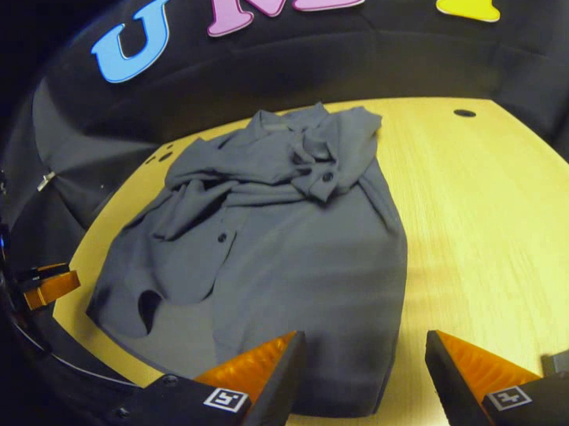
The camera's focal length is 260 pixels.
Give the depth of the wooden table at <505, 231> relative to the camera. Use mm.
approximately 184mm
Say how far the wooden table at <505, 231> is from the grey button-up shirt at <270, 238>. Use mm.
approximately 258mm
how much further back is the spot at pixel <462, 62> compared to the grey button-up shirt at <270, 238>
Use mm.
approximately 129mm
